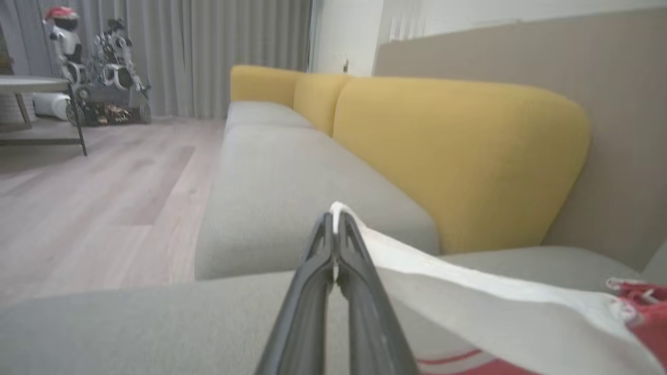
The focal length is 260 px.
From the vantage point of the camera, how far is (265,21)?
117.58 inches

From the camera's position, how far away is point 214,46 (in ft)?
9.645

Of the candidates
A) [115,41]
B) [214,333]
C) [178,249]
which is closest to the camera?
[214,333]

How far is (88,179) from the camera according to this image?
1.311 m

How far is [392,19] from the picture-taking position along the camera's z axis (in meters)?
1.590

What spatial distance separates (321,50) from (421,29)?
1381 mm

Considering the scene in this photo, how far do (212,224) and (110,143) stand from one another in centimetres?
207.4

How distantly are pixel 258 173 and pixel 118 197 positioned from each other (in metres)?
0.952

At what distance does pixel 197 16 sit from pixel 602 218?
3.737 meters

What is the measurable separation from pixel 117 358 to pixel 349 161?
83.3 cm

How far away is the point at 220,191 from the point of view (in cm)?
62.9

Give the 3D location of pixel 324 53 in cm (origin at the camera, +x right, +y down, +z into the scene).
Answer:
(-9.2, -151.3, 262.5)

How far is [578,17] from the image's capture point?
640mm

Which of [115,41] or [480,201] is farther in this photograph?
[115,41]

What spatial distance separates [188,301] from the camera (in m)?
0.295

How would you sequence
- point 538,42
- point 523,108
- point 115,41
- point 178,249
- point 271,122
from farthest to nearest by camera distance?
point 115,41, point 271,122, point 178,249, point 538,42, point 523,108

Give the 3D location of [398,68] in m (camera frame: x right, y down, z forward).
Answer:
(0.373, -0.749, 1.445)

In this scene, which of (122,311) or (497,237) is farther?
(497,237)

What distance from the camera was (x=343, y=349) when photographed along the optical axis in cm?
25.1

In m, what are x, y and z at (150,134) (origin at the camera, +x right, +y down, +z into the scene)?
(-1.664, -0.591, 2.262)

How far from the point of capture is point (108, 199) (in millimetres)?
1160

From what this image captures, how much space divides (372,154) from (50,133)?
8.783 feet

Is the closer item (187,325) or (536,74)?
(187,325)
